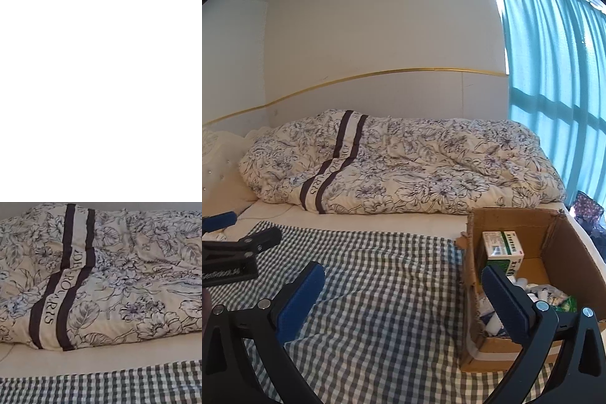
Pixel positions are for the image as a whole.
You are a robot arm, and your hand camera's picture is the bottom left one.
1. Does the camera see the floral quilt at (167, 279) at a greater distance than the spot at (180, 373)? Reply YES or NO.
YES
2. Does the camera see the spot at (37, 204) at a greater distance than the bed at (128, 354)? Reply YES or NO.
YES
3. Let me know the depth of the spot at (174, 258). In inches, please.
About 30.5 inches
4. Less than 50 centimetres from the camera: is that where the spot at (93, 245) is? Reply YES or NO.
NO
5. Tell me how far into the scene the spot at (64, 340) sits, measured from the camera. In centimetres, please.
About 61.5 centimetres
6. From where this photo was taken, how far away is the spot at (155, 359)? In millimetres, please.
About 508 millimetres
